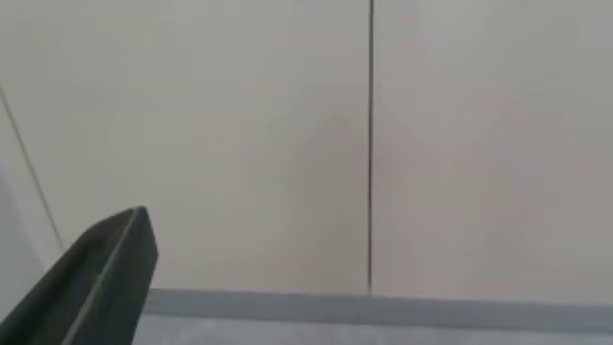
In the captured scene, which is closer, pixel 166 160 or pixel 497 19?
pixel 497 19

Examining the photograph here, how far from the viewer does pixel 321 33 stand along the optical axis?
26.02 inches

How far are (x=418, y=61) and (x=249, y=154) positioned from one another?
217mm

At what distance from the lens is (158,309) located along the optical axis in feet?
3.281

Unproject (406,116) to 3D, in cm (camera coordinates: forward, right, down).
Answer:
(70.5, 10.6, -5.8)

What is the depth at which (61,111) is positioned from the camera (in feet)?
2.454

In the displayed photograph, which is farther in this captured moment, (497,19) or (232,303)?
(232,303)

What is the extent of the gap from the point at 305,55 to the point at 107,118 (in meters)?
0.235

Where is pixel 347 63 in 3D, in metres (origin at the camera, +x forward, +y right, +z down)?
(0.677, 0.042, -0.107)

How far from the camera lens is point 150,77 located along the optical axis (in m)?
0.712

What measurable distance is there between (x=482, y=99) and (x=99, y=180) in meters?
0.451

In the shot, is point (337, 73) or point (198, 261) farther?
point (198, 261)

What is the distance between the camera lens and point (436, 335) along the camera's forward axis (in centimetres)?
94.6

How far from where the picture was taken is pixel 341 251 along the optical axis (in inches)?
32.79

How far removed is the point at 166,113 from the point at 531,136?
395mm

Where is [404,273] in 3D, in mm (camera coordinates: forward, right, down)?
(844, 127, 132)

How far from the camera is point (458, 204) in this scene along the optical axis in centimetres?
76.8

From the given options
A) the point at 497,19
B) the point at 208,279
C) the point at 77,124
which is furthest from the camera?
the point at 208,279

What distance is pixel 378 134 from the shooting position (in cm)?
72.1

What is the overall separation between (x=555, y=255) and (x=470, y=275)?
109 mm

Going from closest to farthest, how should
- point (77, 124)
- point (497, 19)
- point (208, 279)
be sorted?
point (497, 19) < point (77, 124) < point (208, 279)

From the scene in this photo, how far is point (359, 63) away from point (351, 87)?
0.028m

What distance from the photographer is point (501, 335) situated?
3.081ft
